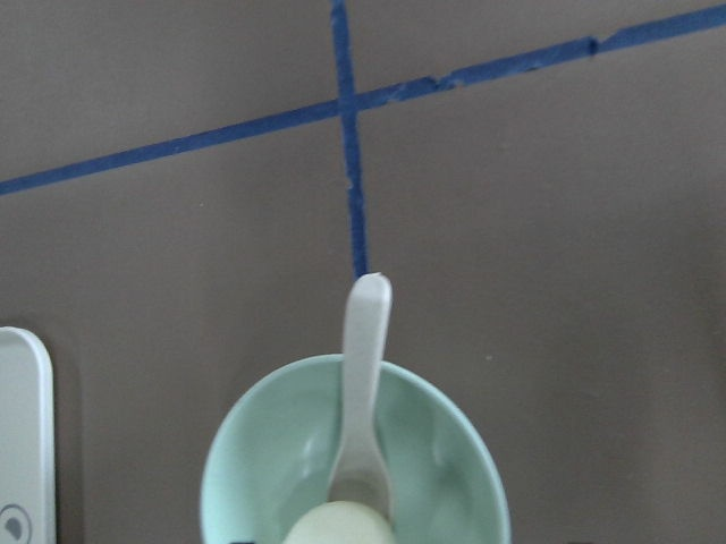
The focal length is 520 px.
**Question:** How far from the point at <83, 476> is the point at <425, 458> in inches?
**Answer:** 8.8 in

**Question:** How far from the point at <91, 489> is the point at <22, 440> in inches?
**Answer:** 2.4 in

**Question:** How far from the point at <10, 239> is the point at <517, 342> in inches?
**Answer:** 13.6 in

